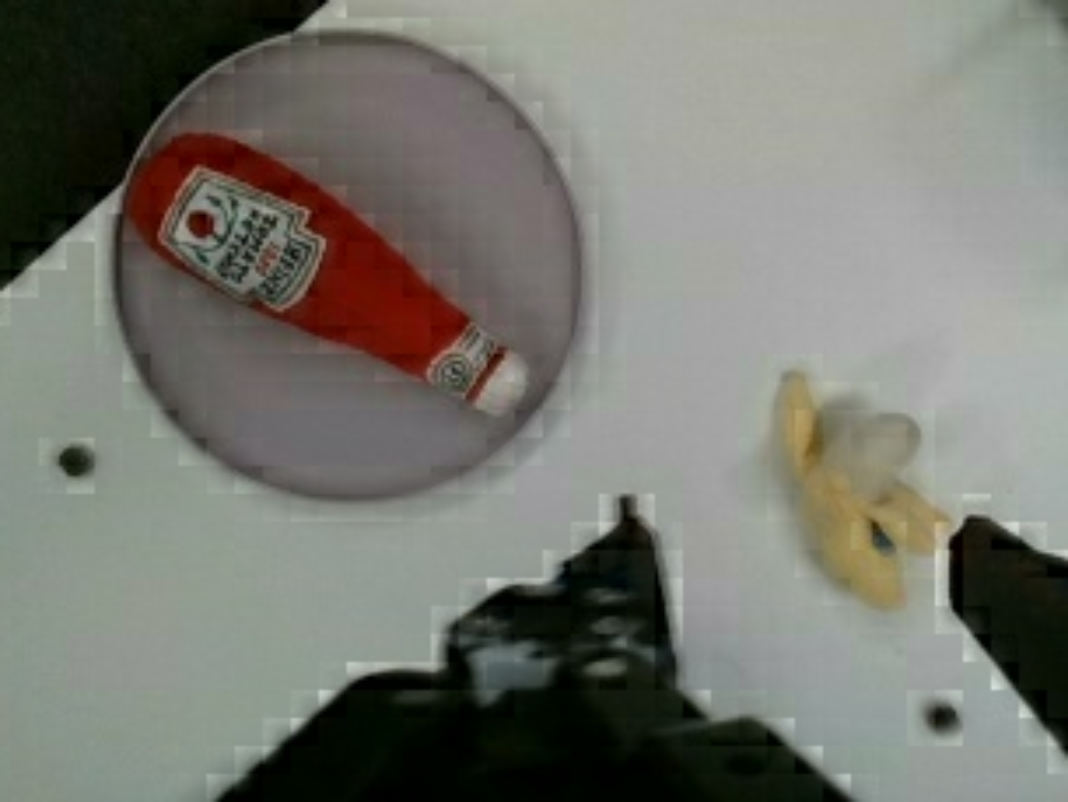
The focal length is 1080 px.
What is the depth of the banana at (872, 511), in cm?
58.9
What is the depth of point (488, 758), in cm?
10.4
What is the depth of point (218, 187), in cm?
53.1
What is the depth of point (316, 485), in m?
0.57
